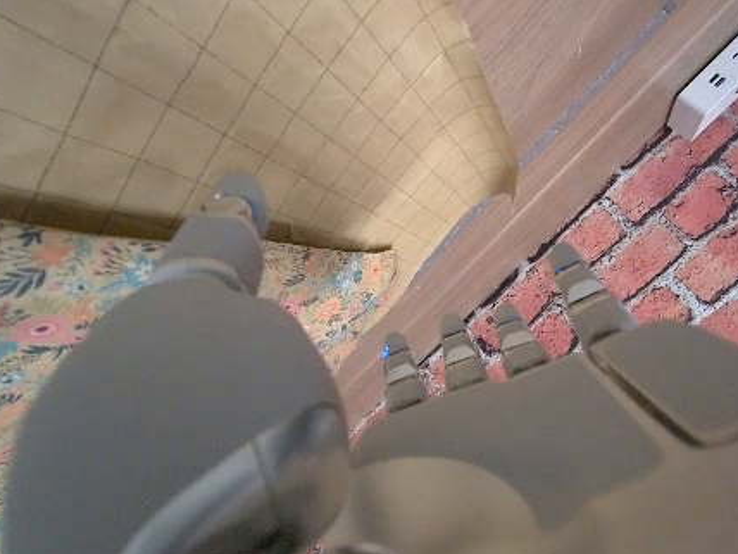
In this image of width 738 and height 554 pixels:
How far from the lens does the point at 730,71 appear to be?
447 millimetres

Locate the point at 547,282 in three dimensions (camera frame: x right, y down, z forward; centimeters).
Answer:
(28.7, 0.8, 58.7)

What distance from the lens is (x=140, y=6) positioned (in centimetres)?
13.8

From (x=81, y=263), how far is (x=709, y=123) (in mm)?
706

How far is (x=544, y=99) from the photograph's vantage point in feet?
1.022

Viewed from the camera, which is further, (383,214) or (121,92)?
(383,214)

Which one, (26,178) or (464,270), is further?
(464,270)

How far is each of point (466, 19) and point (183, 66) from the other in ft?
0.475

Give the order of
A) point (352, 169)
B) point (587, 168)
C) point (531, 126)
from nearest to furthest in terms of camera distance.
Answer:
point (352, 169) → point (531, 126) → point (587, 168)

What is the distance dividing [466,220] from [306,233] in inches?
7.54

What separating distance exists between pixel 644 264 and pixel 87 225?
0.632 m

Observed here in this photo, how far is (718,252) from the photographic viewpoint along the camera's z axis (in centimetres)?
48.6

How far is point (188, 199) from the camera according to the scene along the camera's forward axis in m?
0.198

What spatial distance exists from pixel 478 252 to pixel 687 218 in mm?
330

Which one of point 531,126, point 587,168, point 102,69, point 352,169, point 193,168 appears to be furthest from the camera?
point 587,168

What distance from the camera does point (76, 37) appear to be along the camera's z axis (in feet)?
0.445

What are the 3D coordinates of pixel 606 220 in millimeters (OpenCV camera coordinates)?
(370, -82, 562)

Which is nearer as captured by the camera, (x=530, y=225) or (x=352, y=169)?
(x=352, y=169)

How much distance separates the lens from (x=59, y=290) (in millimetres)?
156

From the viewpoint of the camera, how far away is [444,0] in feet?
0.586

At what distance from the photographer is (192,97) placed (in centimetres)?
16.8

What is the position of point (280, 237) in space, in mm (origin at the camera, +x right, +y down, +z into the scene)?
(-54, -23, 249)

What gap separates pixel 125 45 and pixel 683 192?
663mm
